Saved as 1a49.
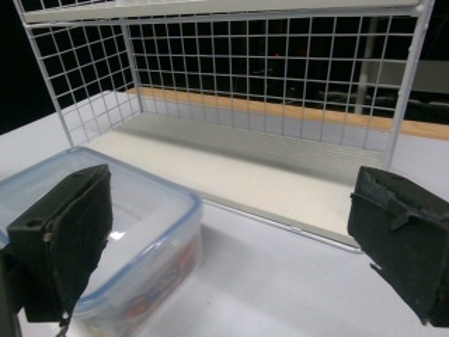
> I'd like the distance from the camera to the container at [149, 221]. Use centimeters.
22.4cm.
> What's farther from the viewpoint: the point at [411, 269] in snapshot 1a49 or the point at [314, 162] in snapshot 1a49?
The point at [314, 162] in snapshot 1a49.
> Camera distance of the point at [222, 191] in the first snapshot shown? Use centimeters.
33.4cm.
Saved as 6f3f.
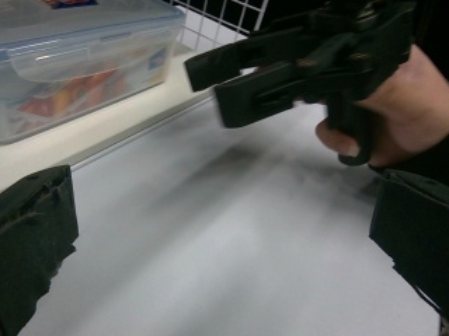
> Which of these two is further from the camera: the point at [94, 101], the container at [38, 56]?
The point at [94, 101].
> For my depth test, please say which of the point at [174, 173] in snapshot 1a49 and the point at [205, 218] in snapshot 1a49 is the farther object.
The point at [174, 173] in snapshot 1a49.
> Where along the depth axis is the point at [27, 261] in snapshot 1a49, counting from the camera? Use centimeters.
6.0cm.
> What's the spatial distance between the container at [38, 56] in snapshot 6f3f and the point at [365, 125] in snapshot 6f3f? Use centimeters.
21.8cm.
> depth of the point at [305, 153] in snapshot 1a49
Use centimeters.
39.0cm.
